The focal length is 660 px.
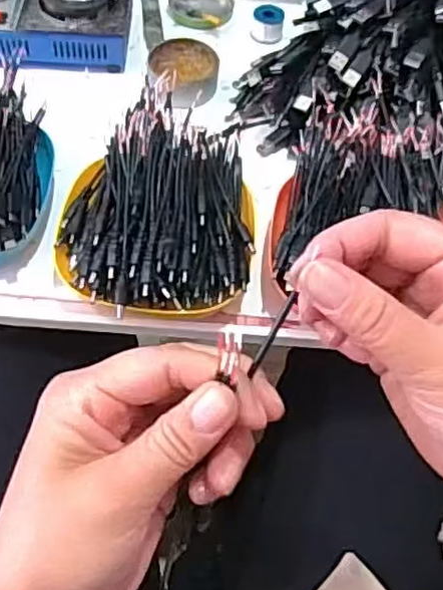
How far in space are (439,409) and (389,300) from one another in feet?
0.14

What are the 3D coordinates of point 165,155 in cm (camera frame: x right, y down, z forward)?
(-4.1, -10.2, 47.6)

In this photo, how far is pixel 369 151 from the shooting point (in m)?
0.49

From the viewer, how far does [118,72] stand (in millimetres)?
593

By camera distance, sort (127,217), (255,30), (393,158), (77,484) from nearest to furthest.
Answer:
(77,484) < (127,217) < (393,158) < (255,30)

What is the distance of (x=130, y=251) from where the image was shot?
0.43 m

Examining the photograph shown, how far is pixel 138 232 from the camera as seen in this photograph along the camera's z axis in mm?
442

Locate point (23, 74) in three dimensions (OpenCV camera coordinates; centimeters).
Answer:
(-16.4, -18.2, 52.6)

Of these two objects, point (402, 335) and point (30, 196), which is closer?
point (402, 335)

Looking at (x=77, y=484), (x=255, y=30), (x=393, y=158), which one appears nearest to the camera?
(x=77, y=484)

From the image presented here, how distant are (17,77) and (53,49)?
0.211 feet

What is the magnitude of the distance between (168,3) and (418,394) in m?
0.53

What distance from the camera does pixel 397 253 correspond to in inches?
10.27

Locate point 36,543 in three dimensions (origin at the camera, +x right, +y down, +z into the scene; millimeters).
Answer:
(-64, 85, 233)

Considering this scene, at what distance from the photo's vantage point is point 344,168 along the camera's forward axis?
1.595 feet

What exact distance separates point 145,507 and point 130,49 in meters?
0.48

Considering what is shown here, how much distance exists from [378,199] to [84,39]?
0.30 m

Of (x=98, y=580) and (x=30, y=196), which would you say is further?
(x=30, y=196)

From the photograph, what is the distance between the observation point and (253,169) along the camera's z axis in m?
0.54

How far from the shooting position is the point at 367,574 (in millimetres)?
476

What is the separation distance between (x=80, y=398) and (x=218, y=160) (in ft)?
0.97

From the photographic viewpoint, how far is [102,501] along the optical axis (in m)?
0.24

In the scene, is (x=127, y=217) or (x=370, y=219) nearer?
(x=370, y=219)
